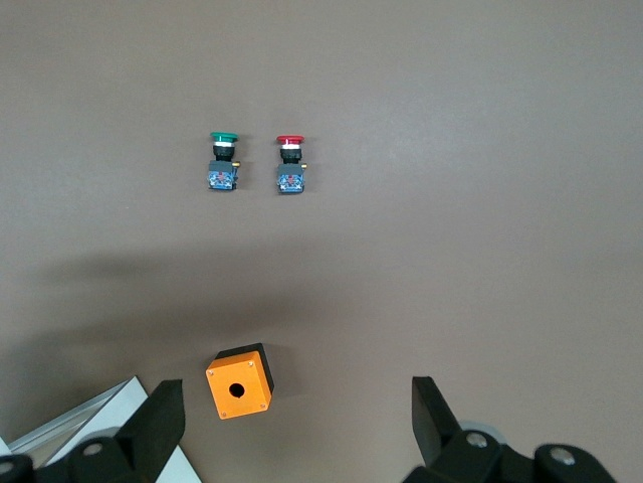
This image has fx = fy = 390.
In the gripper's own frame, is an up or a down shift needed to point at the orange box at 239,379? down
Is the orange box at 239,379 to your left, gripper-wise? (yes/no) Yes.
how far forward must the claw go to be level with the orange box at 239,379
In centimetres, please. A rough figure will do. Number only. 37
